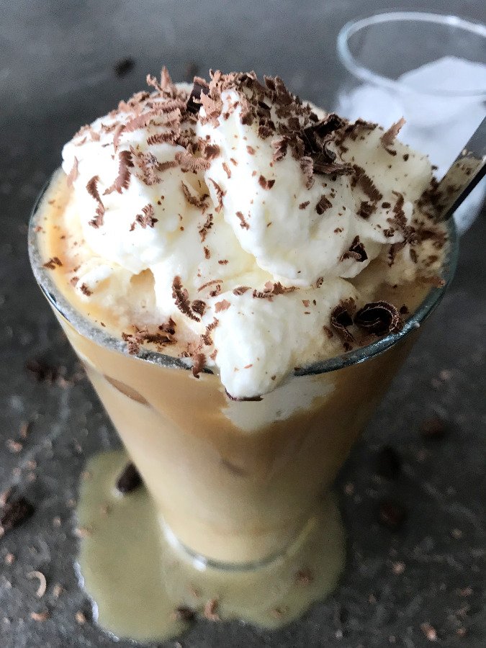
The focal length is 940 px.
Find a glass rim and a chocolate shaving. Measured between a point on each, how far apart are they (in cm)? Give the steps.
Glass rim: at (183, 363), depth ~ 19.0 cm
Chocolate shaving: at (99, 200), depth ~ 20.1 cm
Difference in the image plane ~ 3.9 cm
Depth difference = 20.1 - 19.0 = 1.1 cm
Straight-line distance = sqrt(difference in the image plane**2 + depth difference**2) = sqrt(3.9**2 + 1.1**2) = 4.1 cm
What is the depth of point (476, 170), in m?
0.219
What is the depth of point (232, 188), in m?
0.194
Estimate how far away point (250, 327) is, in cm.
18.3
